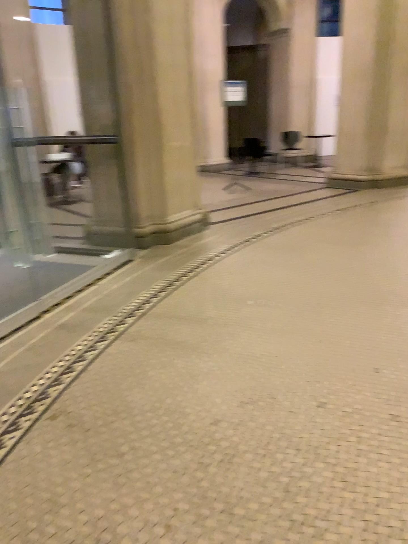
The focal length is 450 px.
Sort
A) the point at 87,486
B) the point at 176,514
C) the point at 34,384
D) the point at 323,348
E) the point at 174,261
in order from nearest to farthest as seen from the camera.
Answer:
the point at 176,514 < the point at 87,486 < the point at 34,384 < the point at 323,348 < the point at 174,261

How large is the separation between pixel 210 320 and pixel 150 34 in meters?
3.09

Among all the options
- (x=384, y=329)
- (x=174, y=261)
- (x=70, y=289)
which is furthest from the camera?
(x=174, y=261)

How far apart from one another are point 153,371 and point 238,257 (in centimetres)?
204

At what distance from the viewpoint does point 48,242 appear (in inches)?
190

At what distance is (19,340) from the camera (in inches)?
113

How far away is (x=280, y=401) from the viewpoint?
7.09 feet

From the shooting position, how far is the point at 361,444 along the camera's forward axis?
1872 mm

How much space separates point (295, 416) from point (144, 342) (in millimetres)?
1087

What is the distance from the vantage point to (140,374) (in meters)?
2.44

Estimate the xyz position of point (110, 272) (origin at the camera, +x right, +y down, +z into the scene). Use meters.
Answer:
(-0.83, 0.05, 4.03)

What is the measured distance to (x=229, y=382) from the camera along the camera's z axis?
2.34 m

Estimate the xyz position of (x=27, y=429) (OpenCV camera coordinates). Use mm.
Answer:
(-792, 737, 2035)

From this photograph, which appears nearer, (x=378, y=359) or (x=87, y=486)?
(x=87, y=486)

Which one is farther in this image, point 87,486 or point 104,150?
point 104,150

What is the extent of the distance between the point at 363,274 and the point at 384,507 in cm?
242

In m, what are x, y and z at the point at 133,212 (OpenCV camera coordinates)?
(-0.74, -0.57, 4.80)

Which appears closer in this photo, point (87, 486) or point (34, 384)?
point (87, 486)

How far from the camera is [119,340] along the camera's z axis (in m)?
2.82

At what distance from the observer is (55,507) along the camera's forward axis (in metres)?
1.62

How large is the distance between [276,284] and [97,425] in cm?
195

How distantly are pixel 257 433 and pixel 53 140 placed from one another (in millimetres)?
3573

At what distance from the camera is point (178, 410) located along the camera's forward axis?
2.13m
